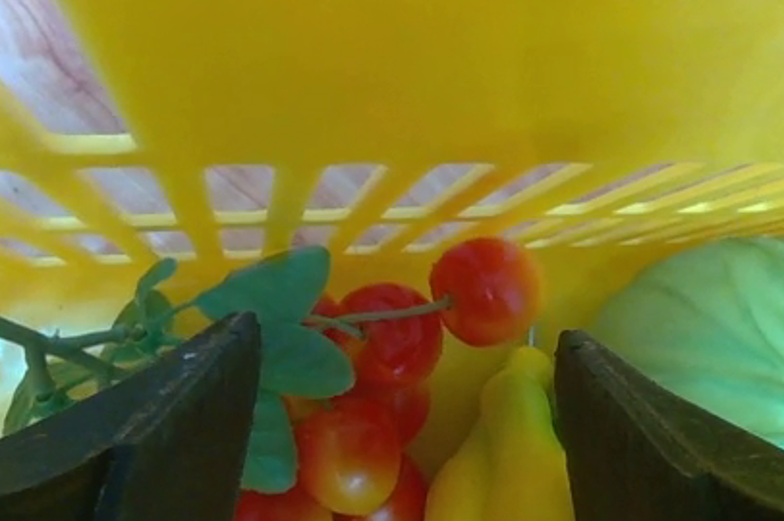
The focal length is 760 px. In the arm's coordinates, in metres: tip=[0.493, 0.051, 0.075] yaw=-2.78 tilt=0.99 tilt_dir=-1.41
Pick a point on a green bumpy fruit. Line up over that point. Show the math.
Green bumpy fruit: pixel (771, 332)
Going straight down, the gripper lands at: (358, 335)
Gap right in the image ≈ 0.084 m
Gap up in the image ≈ 0.004 m
Image right, in the arm's axes = (cos(yaw), sin(yaw)) = (cos(-2.78), sin(-2.78)) = (-0.935, -0.354)
Image up, in the arm's axes = (-sin(yaw), cos(yaw)) = (0.354, -0.935)
Move = gap right × image right + gap up × image up = 0.084 × (-0.935, -0.354) + 0.004 × (0.354, -0.935) = (-0.077, -0.033) m
Goal = tip + move = (0.493, 0.051) + (-0.077, -0.033) = (0.416, 0.018) m
Distance to move = √((-0.077)² + (-0.033)²) = 0.084 m
Lined up before moving (within 0.02 m)? 0.084 ≥ 0.02, so no
